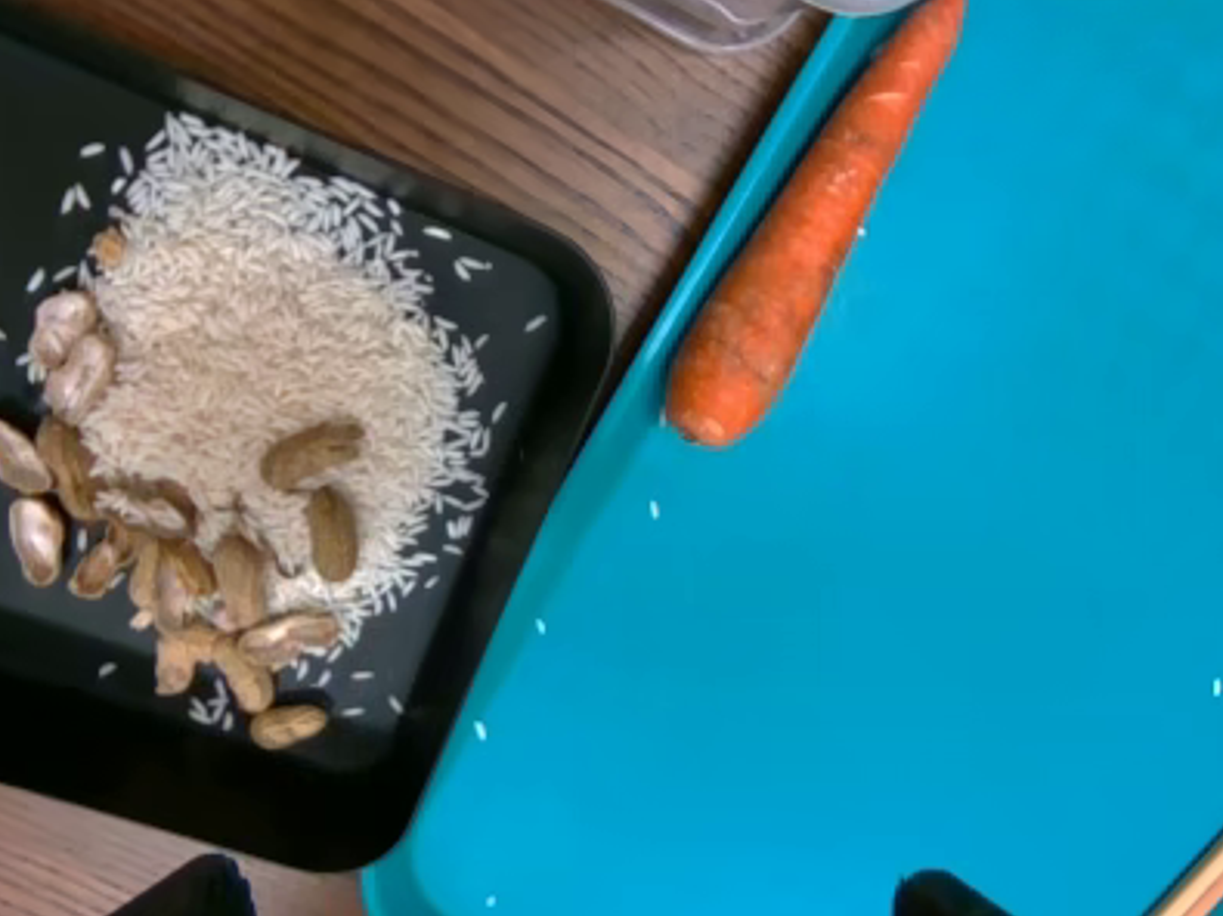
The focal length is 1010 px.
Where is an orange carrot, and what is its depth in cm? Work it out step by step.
Location: (753, 320)
Endpoints: (780, 194), (855, 231)
Size in the image = sqrt((855 - 780)^2 + (231 - 194)^2) = 84 px
True size: about 2.1 cm
Depth = focal length * true size / size in the image = 1010 * 2.1 / 84 = 25.2 cm
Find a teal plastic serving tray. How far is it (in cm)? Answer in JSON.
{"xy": [955, 632], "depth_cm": 31.6}
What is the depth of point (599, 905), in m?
0.341
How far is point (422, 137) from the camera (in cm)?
25.8
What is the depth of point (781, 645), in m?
0.313
